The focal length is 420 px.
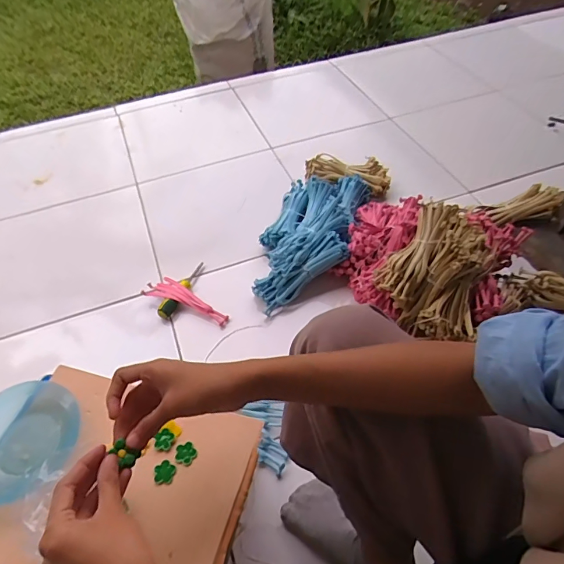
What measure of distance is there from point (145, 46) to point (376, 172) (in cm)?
176.4

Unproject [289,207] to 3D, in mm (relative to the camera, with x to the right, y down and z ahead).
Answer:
(17, -176, 987)

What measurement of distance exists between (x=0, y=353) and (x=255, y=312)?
0.500 meters

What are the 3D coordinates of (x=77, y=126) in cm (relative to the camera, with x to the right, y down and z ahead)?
(-62.4, -47.3, 128.0)

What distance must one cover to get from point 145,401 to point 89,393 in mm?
154

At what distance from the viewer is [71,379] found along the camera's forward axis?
518mm

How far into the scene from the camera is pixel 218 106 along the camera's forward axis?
133.8cm

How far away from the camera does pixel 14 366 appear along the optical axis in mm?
810

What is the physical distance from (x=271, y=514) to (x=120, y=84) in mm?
1969

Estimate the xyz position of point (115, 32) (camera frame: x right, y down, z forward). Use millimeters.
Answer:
(-906, -1356, 2287)

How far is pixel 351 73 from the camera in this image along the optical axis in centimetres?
147.4

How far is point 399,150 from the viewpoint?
137.2 centimetres

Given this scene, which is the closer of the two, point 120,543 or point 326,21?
point 120,543

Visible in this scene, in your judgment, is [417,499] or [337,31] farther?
[337,31]

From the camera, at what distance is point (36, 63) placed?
2017 millimetres

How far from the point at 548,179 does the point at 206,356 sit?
0.914 m

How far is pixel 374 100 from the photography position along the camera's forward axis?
167.9cm

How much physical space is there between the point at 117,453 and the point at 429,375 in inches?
10.91

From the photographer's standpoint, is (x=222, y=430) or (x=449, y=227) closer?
(x=222, y=430)

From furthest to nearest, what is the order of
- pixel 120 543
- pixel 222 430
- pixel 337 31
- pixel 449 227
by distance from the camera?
pixel 337 31, pixel 449 227, pixel 222 430, pixel 120 543

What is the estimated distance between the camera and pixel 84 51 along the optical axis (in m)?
2.113

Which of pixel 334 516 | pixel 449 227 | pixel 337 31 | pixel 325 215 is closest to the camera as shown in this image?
pixel 334 516

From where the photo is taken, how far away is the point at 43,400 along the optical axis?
488mm
